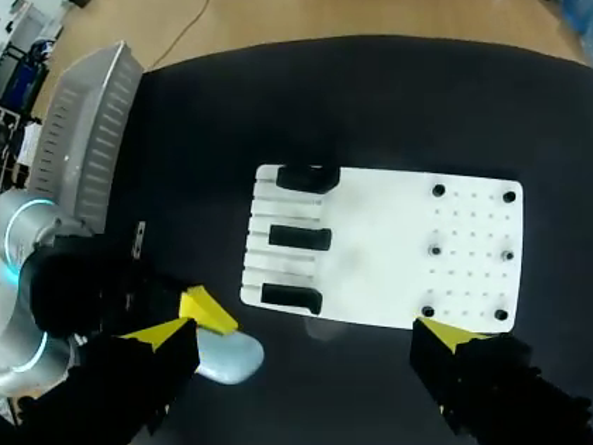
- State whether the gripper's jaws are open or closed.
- The gripper's jaws are open, with a wide gap between them.
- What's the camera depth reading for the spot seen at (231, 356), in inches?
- Roughly 6.3 in
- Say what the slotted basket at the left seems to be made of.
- Light grey plastic
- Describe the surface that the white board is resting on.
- It is resting on a plain black surface.
